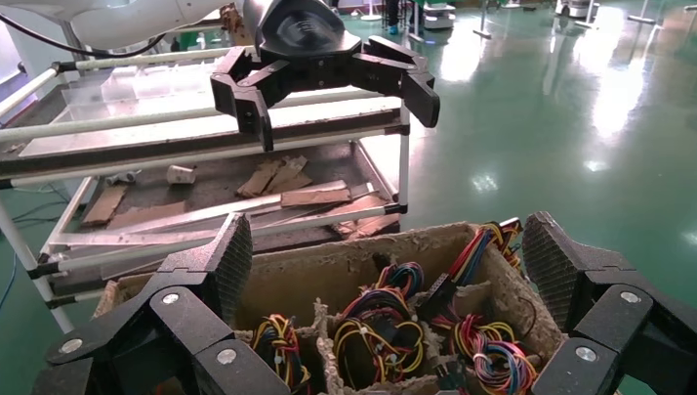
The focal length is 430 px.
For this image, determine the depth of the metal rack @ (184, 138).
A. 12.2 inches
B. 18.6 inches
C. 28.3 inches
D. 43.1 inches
D. 43.1 inches
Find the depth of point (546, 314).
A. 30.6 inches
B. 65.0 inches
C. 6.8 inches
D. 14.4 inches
D. 14.4 inches
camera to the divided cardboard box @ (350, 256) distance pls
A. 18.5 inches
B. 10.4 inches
A. 18.5 inches
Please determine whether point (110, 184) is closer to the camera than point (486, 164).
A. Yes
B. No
A. Yes
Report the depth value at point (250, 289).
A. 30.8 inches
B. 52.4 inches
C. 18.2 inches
C. 18.2 inches
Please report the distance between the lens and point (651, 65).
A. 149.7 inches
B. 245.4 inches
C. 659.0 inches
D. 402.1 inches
A. 149.7 inches
